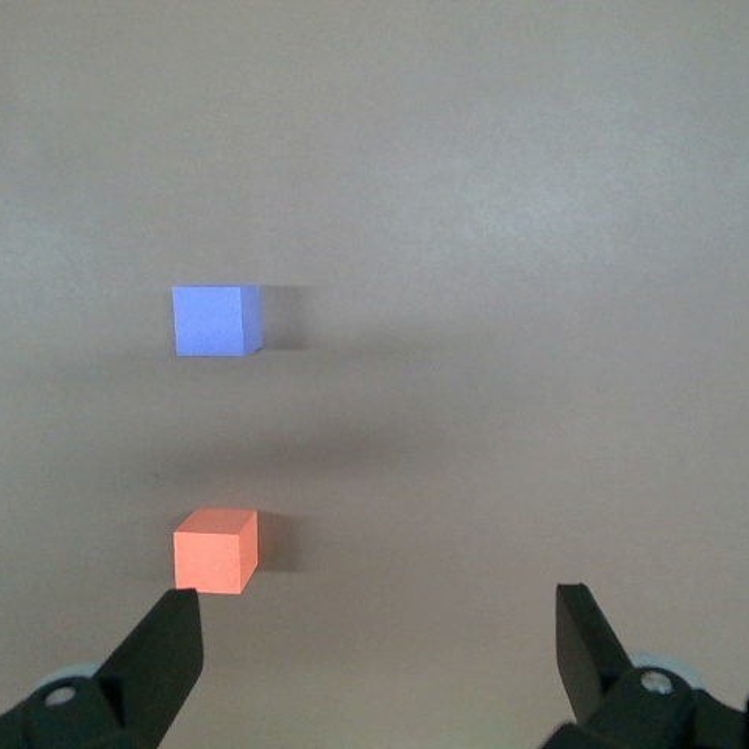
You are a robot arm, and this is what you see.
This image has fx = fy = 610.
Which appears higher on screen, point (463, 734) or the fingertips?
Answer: The fingertips.
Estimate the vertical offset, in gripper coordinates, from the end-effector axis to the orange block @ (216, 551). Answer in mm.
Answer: Down by 148 mm.
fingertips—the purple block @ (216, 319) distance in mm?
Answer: 406 mm.
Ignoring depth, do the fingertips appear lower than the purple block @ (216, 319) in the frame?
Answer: Yes.
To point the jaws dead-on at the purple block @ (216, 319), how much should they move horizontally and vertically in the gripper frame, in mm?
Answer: Left by 160 mm, up by 68 mm.
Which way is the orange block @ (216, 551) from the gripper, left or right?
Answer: Left.
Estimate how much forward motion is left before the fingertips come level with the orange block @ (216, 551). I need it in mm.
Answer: 383 mm.
